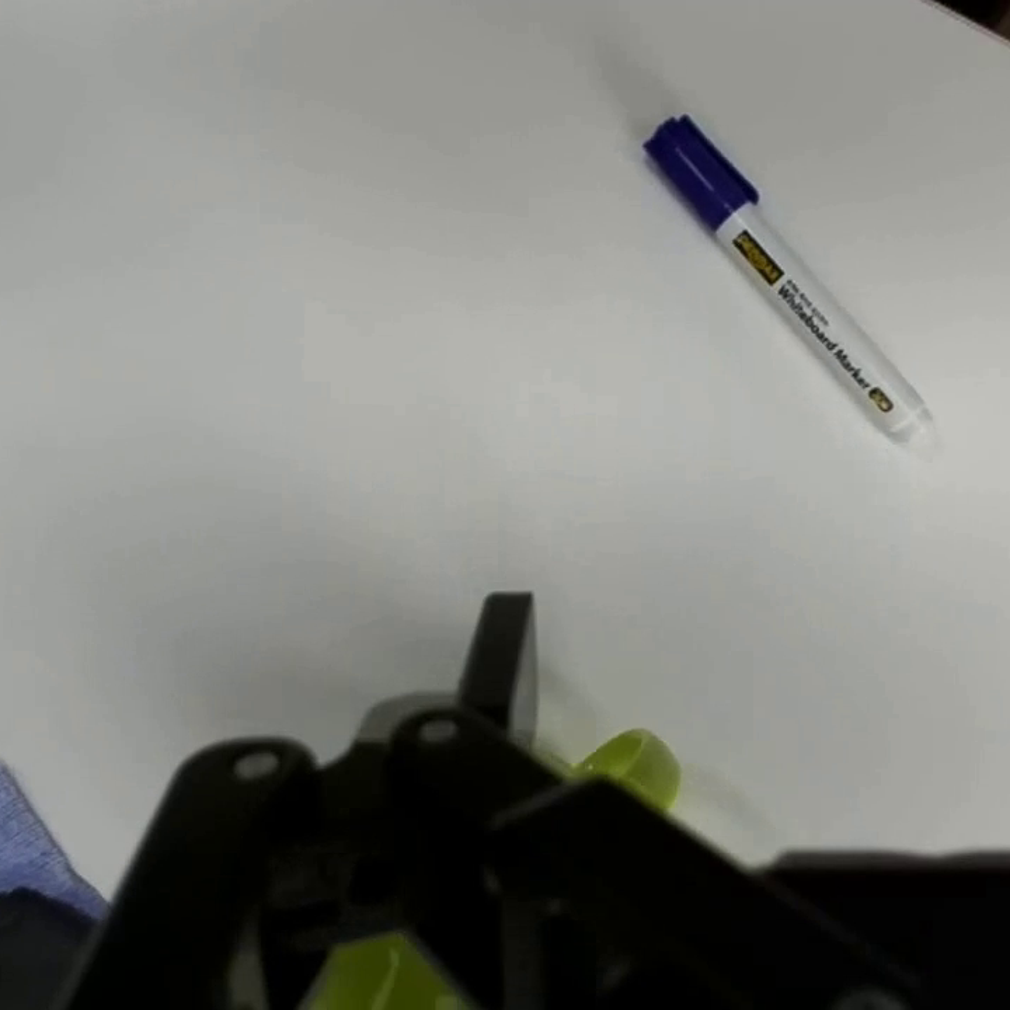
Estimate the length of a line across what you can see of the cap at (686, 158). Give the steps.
Real span ~ 3.7 cm
Endpoints: (658, 129), (734, 210)
Span in the image = sqrt((734 - 658)**2 + (210 - 129)**2) = 111 px
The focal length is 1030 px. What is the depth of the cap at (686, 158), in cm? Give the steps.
Depth = focal length * real span / span in the image = 1030 * 3.7 / 111 = 34.3 cm
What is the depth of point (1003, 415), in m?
0.347
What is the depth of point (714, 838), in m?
0.358
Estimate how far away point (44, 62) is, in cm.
35.8
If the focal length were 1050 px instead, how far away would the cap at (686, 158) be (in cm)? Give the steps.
Depth = focal length * real span / span in the image = 1050 * 3.7 / 111 = 35.0 cm
